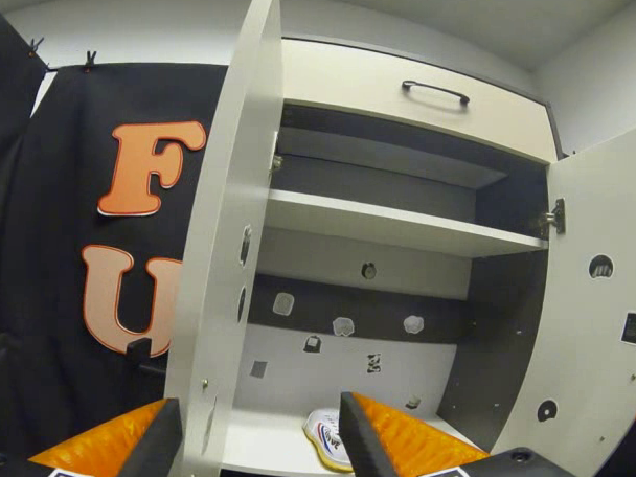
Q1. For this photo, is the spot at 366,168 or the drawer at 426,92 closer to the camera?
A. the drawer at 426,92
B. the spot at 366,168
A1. A.

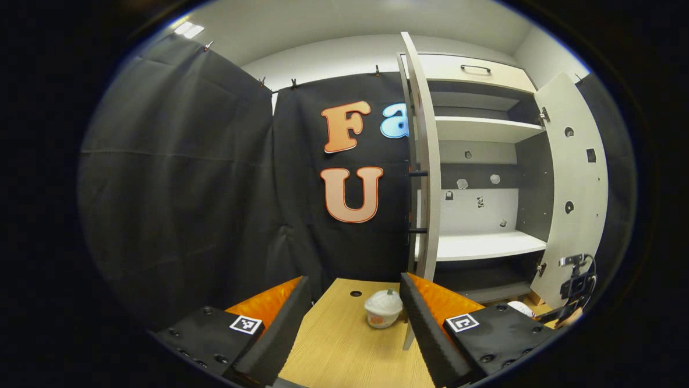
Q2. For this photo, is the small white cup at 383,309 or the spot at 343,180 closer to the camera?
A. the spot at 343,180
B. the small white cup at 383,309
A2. B.

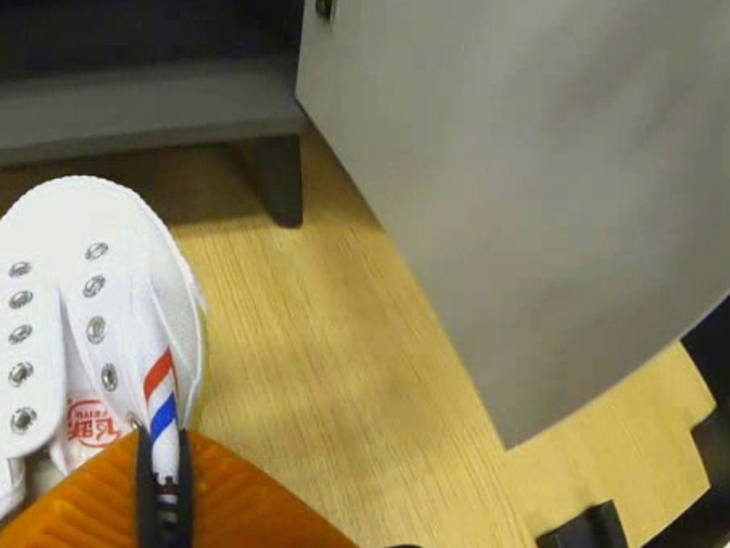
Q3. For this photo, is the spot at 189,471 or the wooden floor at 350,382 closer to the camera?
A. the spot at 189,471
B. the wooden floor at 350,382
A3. A.

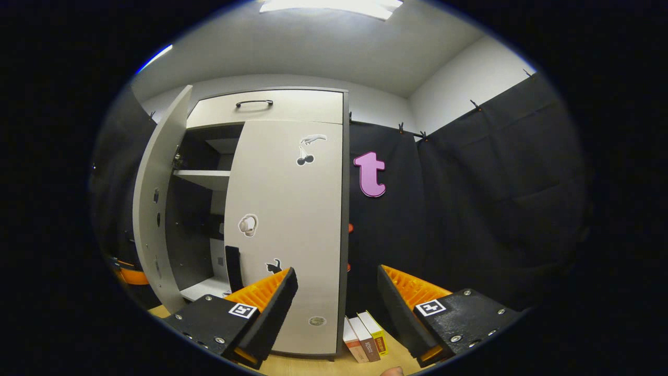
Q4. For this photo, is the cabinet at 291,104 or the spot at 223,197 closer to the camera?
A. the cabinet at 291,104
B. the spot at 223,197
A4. A.

